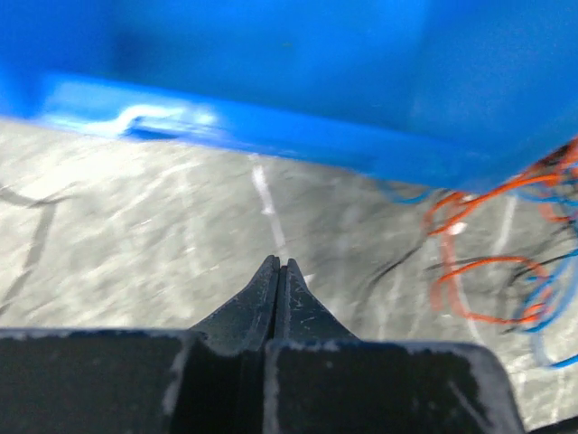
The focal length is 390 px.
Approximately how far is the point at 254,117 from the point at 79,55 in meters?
0.066

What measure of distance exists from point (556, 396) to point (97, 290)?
0.254 metres

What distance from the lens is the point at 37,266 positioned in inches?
7.01

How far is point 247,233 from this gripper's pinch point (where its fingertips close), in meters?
0.038

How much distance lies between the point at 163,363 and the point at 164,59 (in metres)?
0.154

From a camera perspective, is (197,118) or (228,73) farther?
(228,73)

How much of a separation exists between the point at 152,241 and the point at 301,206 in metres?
0.070

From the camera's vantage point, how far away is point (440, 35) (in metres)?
0.150

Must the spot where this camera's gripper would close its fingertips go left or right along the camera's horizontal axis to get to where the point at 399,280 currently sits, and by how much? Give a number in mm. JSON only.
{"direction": "right", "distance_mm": 57}

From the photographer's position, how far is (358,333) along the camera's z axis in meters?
0.197

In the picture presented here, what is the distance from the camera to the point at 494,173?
0.372 feet

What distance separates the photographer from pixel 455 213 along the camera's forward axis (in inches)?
7.37

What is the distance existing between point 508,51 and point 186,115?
0.093m

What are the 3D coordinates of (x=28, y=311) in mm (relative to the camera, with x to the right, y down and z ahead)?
(-121, 44, 182)

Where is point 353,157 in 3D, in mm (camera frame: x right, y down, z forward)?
(20, -19, 122)

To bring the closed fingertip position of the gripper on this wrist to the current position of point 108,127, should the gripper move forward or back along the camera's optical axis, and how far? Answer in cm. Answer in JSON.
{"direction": "back", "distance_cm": 3.5}

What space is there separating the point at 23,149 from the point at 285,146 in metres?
0.121

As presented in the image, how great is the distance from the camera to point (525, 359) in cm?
20.9

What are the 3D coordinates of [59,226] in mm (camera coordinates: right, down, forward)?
(-102, 4, 175)

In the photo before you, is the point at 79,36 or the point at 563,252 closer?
the point at 79,36

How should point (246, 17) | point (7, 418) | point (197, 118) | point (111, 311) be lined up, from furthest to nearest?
point (111, 311) → point (246, 17) → point (197, 118) → point (7, 418)

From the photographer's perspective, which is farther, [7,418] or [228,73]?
[228,73]

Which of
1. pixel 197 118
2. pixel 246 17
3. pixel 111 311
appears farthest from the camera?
pixel 111 311

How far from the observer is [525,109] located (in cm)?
9.5

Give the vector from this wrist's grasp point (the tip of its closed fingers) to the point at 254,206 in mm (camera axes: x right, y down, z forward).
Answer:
(-14, -23, 30)

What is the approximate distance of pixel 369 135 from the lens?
0.121 meters

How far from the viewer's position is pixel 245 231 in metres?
0.182
